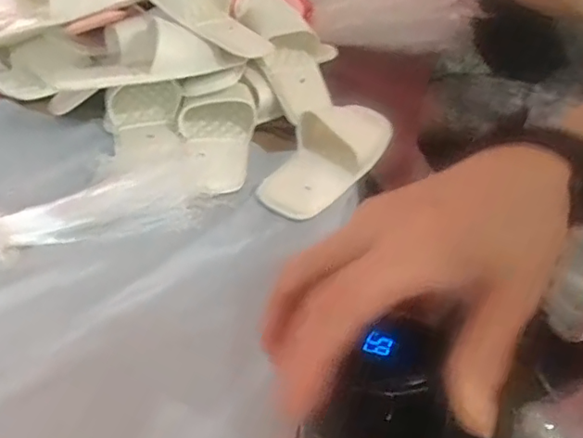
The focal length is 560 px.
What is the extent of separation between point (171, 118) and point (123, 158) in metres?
0.114

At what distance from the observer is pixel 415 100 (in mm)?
1107

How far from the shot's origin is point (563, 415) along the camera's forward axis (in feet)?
2.287

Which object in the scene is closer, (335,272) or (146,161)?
(335,272)

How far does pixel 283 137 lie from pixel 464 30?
0.548m

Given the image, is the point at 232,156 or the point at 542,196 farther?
the point at 232,156

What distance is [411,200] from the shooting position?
0.246m

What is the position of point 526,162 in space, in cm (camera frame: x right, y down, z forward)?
(10.8, -2.6, 25.6)

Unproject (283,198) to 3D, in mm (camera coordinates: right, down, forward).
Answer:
(-9, -24, 645)

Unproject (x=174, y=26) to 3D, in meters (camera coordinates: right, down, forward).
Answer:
(-0.149, -0.247, 0.722)

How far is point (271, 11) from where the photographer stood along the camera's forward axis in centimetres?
84.6

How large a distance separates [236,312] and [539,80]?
0.936 metres

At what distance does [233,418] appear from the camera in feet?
1.444

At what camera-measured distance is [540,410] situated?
702mm

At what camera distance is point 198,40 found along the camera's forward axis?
732 millimetres

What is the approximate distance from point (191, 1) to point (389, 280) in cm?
66.5

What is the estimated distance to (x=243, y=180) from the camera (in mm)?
677

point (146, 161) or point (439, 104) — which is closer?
point (146, 161)

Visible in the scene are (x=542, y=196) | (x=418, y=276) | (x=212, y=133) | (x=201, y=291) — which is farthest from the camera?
(x=212, y=133)

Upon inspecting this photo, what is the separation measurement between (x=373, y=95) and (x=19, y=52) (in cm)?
62.0

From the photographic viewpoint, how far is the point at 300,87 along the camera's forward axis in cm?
78.8

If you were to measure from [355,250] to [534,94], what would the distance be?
103.7cm

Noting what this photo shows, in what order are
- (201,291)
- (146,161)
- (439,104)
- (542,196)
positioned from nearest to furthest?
(542,196) < (201,291) < (146,161) < (439,104)
